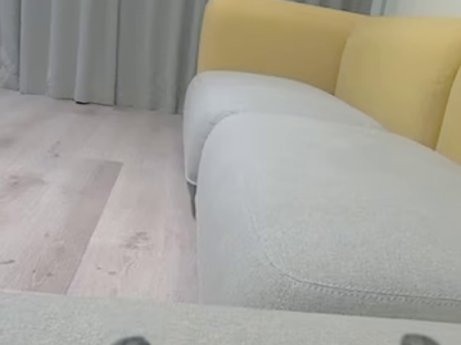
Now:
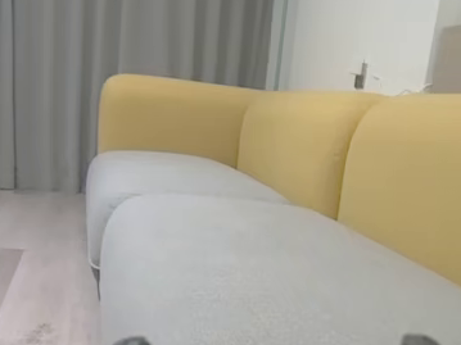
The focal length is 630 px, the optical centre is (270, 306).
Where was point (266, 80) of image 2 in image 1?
[373, 2]
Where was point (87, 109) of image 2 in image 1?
[189, 28]
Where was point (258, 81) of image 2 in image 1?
[364, 3]
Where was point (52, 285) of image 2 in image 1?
[148, 197]
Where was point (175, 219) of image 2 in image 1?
[275, 135]
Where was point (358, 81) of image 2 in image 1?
out of view
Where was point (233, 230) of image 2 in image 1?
[332, 148]
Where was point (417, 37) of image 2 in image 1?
out of view
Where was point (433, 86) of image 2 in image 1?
out of view
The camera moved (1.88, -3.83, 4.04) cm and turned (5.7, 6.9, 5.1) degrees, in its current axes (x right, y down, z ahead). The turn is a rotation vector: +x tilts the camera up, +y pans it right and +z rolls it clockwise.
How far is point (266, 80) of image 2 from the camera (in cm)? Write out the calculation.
In image 1: (373, 2)
Lens distortion: small
With the camera's turn undone = (373, 2) rotated by (-5.7, -6.9, -5.1) degrees = (270, 74)
Shift in y = 74 - 80 = -6 px, too small to triangulate
Depth ≈ 353.3 cm
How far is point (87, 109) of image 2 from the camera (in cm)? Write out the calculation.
In image 1: (189, 28)
Lens distortion: small
With the camera's turn undone = (189, 28) rotated by (-5.7, -6.9, -5.1) degrees = (93, 106)
Shift in x = 93 - 87 = 6 px, too small to triangulate
Depth ≈ 336.9 cm
